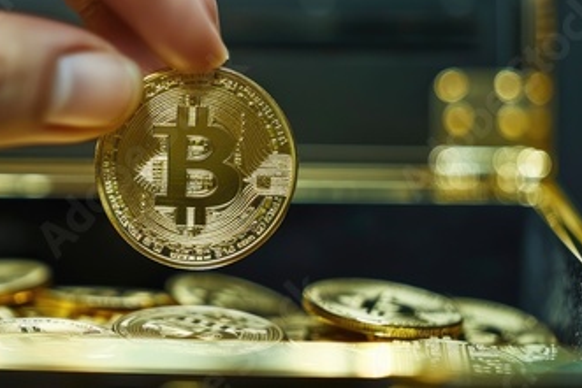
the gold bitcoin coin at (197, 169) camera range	27.9cm.
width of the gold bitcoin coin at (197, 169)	3.9cm.
